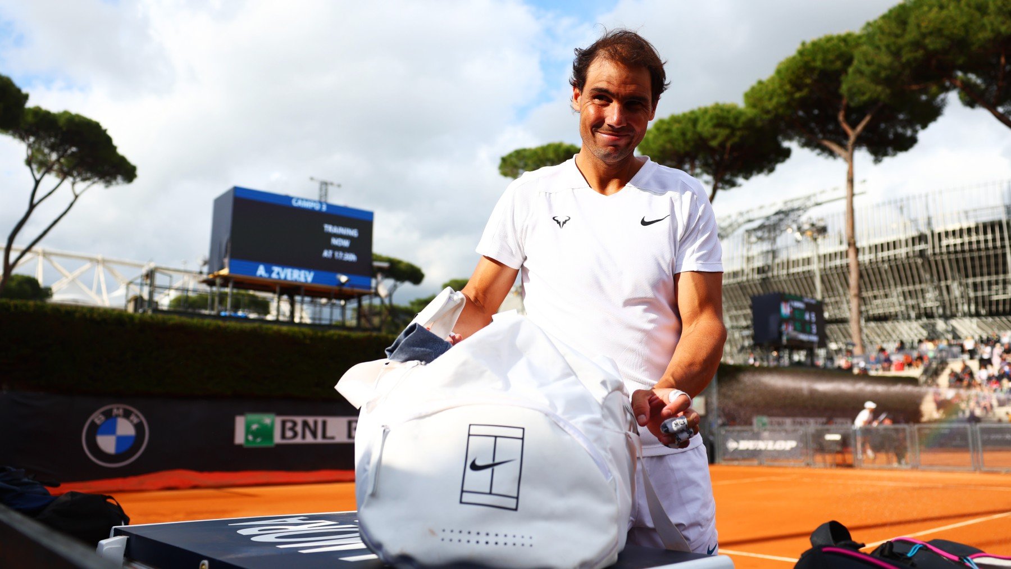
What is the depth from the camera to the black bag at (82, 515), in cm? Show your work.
Edges: (35, 518), (129, 522)
Real size parallel to the image plane: about 30.9 cm
Size in pixels = sqrt((129 - 35)^2 + (522 - 518)^2) = 94 px
Focal length: about 730 px
Distance = focal length * real size / size in pixels = 730 * 30.9 / 94 = 240.0 cm
